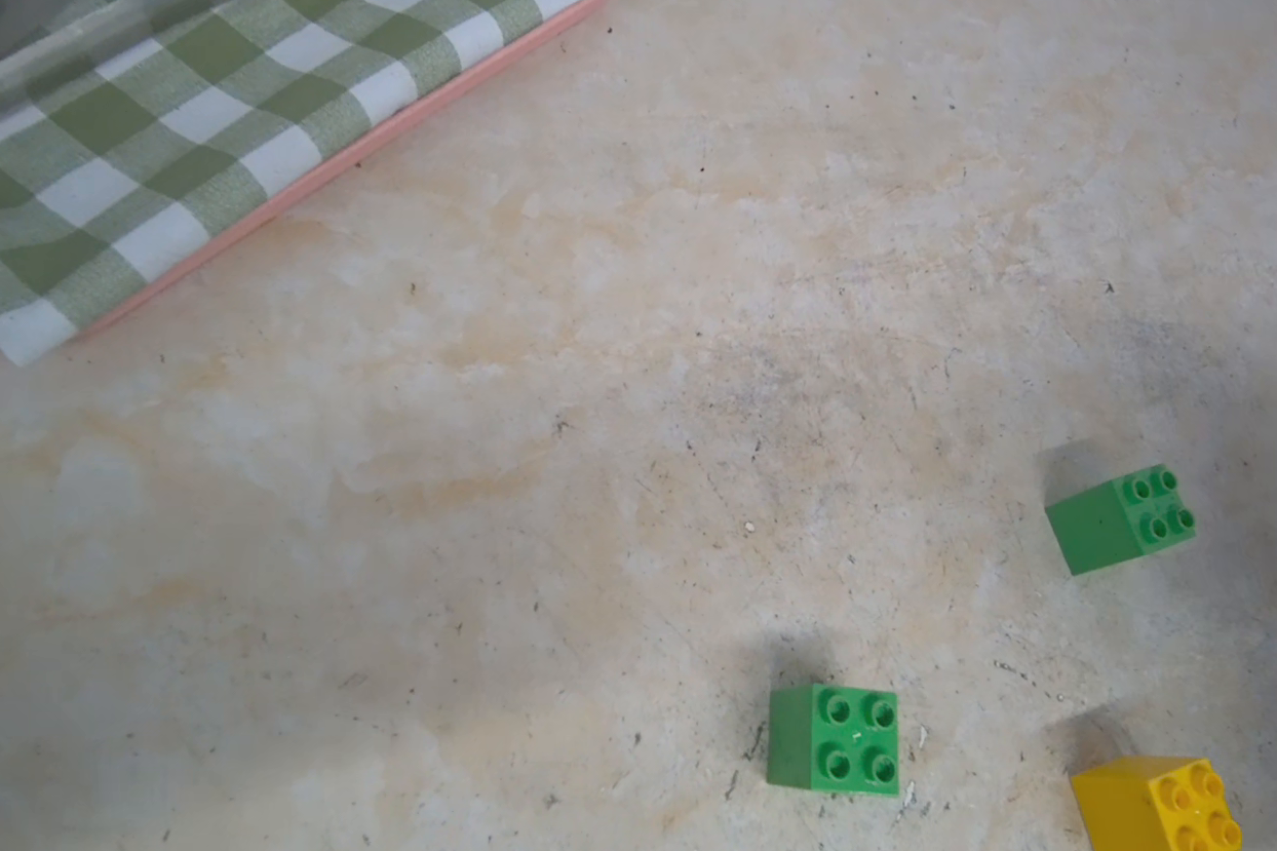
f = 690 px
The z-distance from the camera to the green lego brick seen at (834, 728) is 0.22 metres.
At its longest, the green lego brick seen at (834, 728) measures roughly 0.04 metres.
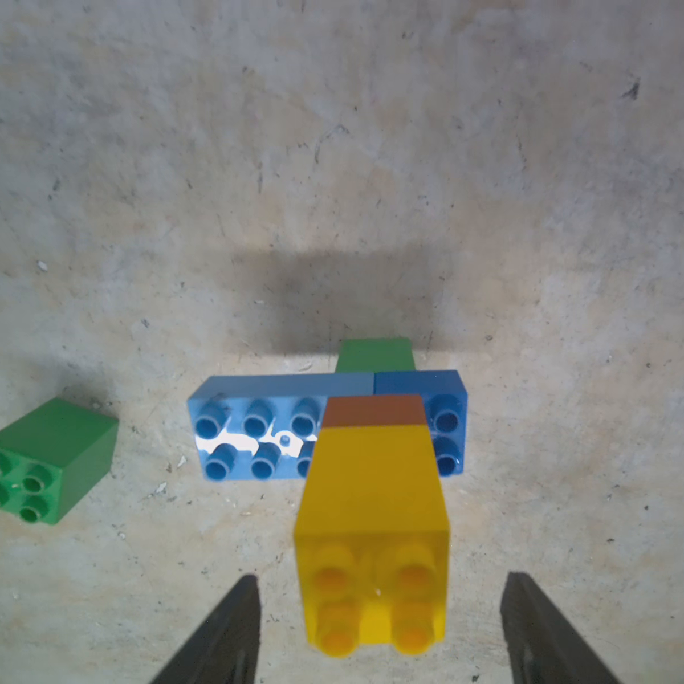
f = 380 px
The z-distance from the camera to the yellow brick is 0.08 metres.
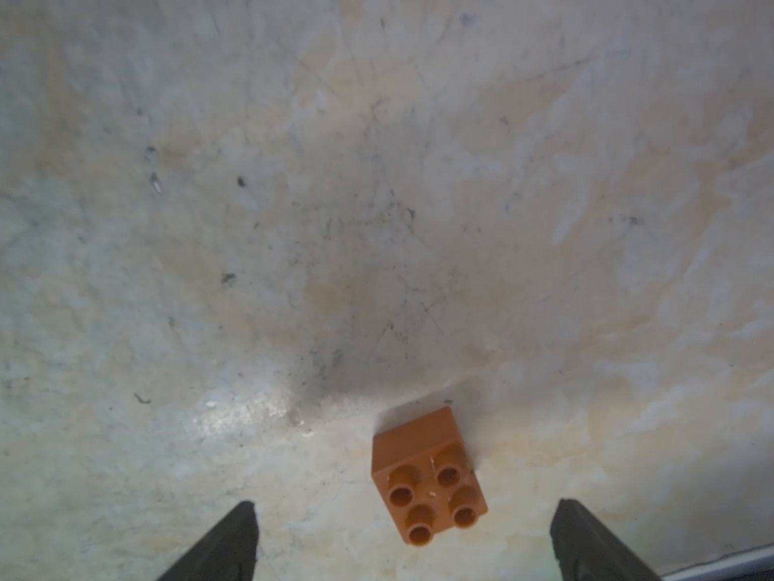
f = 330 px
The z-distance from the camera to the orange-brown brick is 0.11 metres.
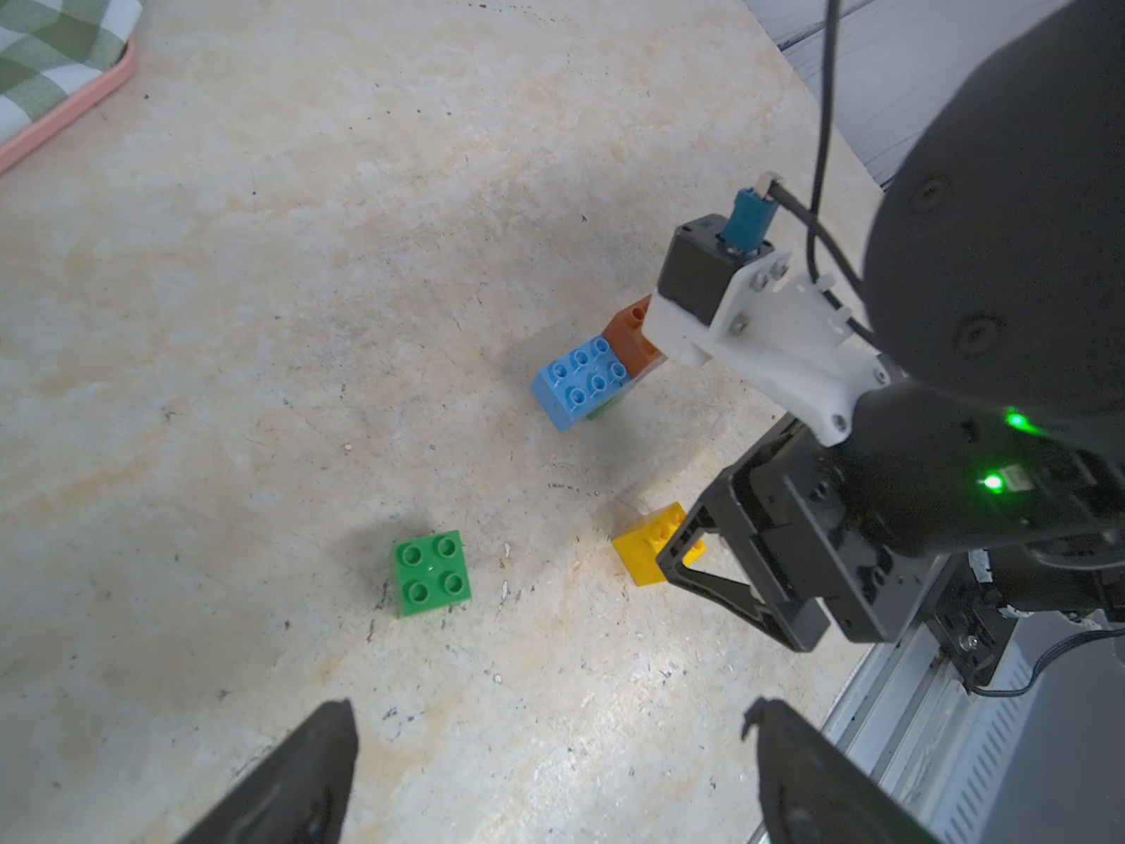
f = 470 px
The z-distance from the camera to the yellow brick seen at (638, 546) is 0.27 metres.
